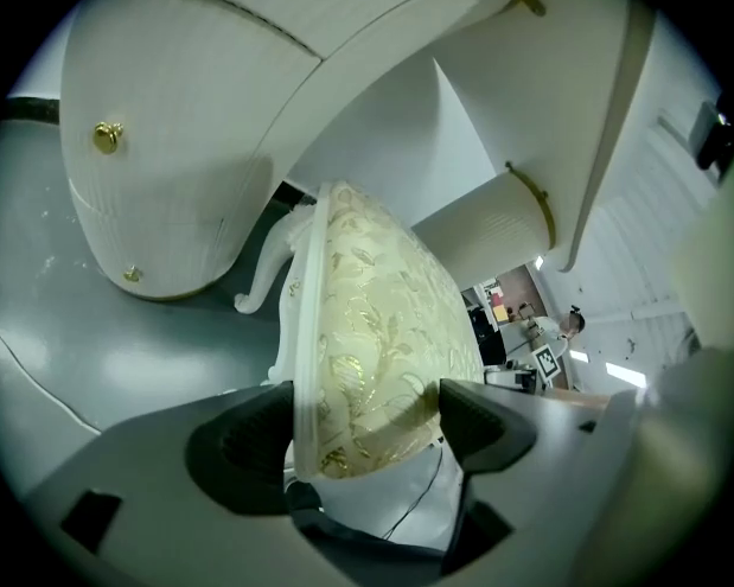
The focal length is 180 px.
> Where along the depth axis is point <408, 330>, counting from the camera? Answer in a sentence.
That's 11.4 centimeters.
> Where along the depth axis is point <479, 390>, counting from the camera? Answer in a sentence.
That's 7.8 centimeters.
> Where along the depth axis is point <241, 400>, counting from the camera? Answer in a sentence.
That's 6.5 centimeters.
> Where along the depth axis is point <327, 439>, counting from the camera? Answer in a sentence.
That's 7.2 centimeters.
